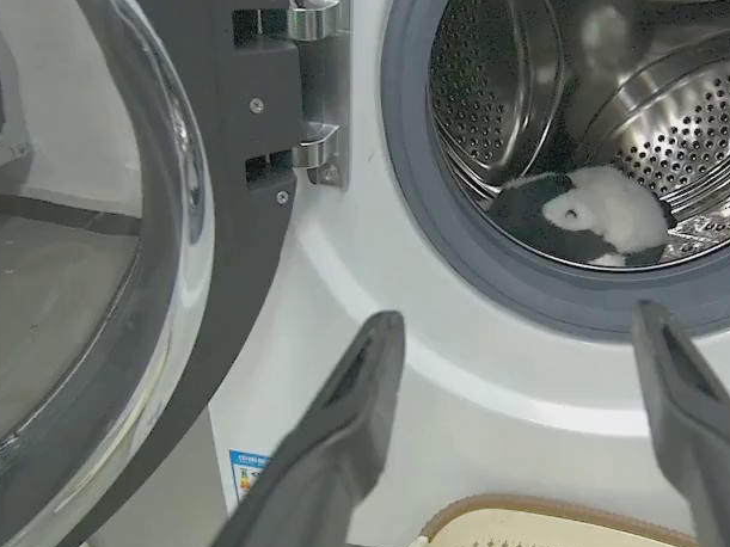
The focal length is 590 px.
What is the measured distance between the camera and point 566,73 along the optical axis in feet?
2.276

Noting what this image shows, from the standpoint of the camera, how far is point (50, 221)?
29.4 cm

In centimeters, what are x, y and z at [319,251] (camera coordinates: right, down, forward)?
(-3.1, -1.5, 43.8)

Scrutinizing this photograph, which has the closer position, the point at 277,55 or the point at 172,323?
the point at 172,323

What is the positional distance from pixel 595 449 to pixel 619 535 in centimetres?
8.8

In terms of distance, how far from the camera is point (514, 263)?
0.446 metres

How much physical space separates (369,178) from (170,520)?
454mm

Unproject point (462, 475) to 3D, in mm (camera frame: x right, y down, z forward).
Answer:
(83, 177, 501)

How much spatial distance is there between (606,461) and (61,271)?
1.292ft

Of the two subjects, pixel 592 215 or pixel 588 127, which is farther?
pixel 588 127

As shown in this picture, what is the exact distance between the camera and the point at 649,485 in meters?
0.450

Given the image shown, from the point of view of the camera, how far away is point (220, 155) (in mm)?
324

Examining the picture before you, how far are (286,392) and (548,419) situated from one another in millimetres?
214

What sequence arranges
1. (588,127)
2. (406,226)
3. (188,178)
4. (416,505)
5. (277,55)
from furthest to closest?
(588,127) → (416,505) → (406,226) → (277,55) → (188,178)

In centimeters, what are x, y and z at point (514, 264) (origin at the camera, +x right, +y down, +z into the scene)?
(11.3, -0.7, 44.0)

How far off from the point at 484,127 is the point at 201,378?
1.664ft

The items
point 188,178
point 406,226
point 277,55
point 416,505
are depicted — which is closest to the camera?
point 188,178

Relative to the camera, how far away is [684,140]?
2.235 ft

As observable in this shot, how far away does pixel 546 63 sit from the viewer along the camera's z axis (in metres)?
0.692

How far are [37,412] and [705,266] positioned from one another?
17.23 inches

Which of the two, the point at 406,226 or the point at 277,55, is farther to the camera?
the point at 406,226

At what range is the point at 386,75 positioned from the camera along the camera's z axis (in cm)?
36.9

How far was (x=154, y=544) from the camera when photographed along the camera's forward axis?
25.18 inches
